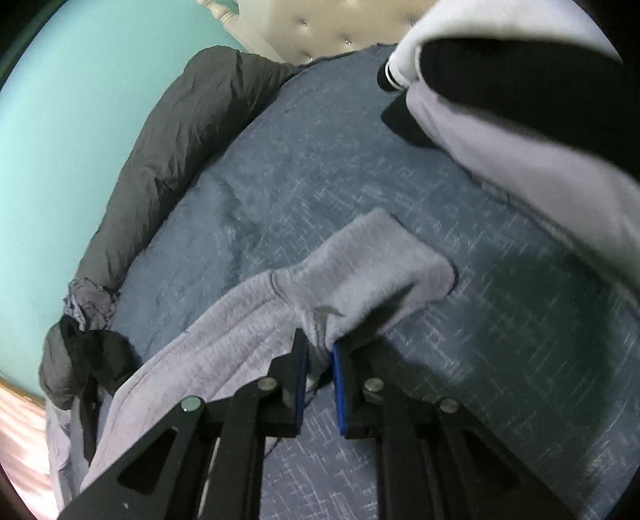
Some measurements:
> Give me the range from the camera to the spot at (299, 286).
about 14.9 cm
> How far off is the spot at (332, 433) from the spot at (299, 286)?
about 8.8 cm
> The spot at (210, 329) is how far from the camera?
about 17.3 cm
> Please estimate how far the spot at (210, 329) lies from the spot at (283, 419).
about 12.8 cm
> how far is the spot at (447, 367) from the spot at (329, 107) in real life
about 35.5 cm
